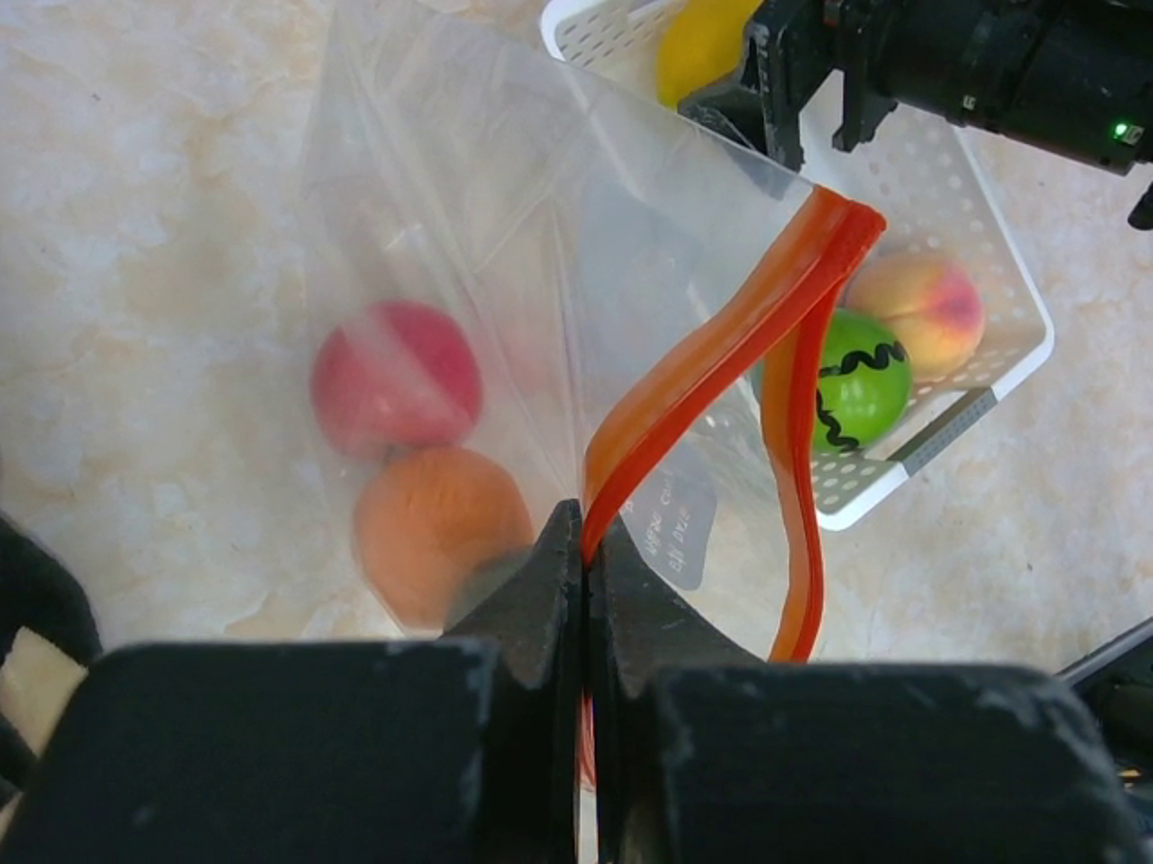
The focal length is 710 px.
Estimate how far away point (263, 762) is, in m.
0.03
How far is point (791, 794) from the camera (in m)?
0.03
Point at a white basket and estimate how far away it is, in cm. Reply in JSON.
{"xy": [919, 175], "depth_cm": 43.0}
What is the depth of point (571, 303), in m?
0.40
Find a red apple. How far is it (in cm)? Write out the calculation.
Location: (393, 369)
Edge pixels: (310, 392), (475, 361)
Size in the image = √((475 − 310)² + (392 − 361)²) = 168 px
Physical size ≈ 8.6 cm
Distance from the camera = focal length × physical size / size in the image = 710 × 8.6 / 168 = 36.3 cm
